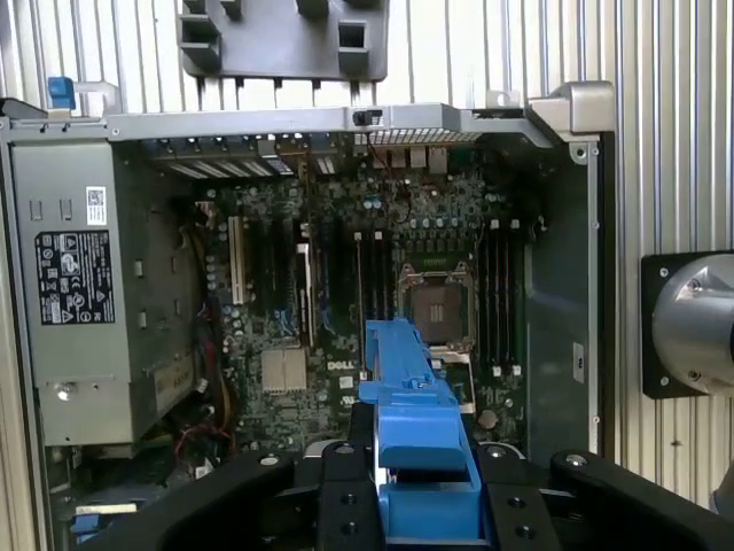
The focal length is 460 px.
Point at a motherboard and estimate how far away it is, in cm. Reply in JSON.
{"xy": [414, 234], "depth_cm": 46.5}
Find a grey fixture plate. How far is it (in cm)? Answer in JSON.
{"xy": [276, 40], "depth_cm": 45.6}
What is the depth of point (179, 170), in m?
0.39
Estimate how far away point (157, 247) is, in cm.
37.3
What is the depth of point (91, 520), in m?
0.34
